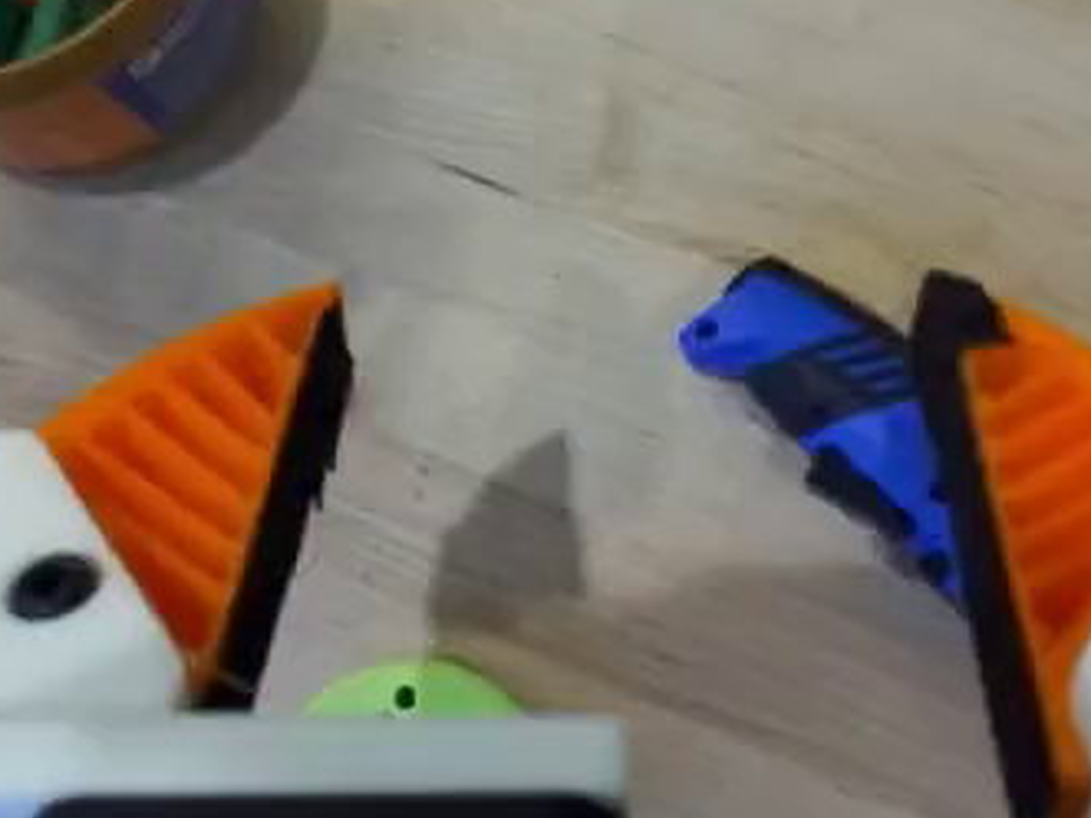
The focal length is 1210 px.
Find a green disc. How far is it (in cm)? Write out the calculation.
Pixel: (430, 684)
Edges: (327, 689), (499, 689)
Size in pixels = 499 - 327 = 172 px
True size ≈ 5.0 cm
Depth = focal length × true size / size in pixels = 1210 × 5.0 / 172 = 35.2 cm
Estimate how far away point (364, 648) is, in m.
0.367
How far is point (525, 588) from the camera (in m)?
0.371
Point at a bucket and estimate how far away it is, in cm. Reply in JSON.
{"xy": [64, 113], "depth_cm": 34.8}
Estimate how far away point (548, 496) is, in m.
0.379
